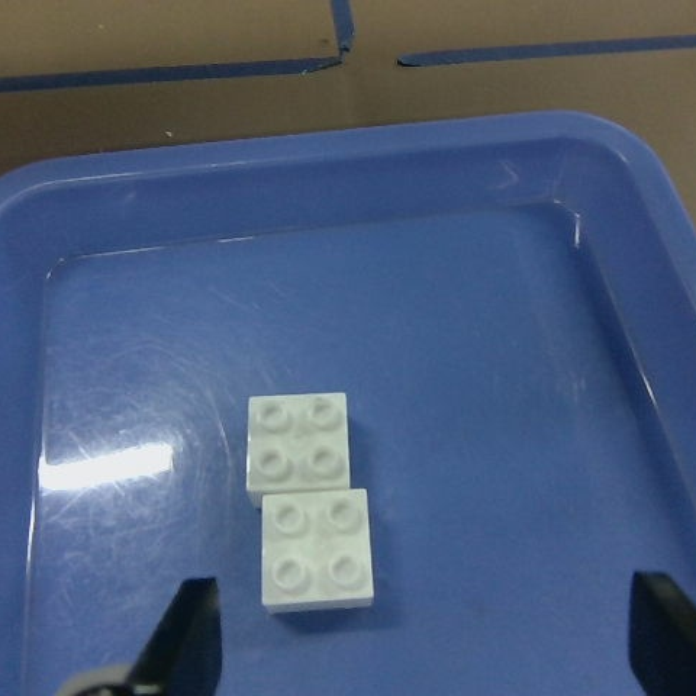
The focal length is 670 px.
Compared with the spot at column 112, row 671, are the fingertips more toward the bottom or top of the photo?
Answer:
top
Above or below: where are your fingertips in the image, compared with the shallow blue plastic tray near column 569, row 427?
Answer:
below
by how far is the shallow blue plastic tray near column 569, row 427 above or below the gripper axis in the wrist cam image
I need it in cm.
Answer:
2.0 cm up
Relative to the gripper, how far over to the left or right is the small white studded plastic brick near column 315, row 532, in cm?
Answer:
2.9 cm to the left
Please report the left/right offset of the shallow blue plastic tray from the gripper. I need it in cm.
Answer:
5.9 cm to the right
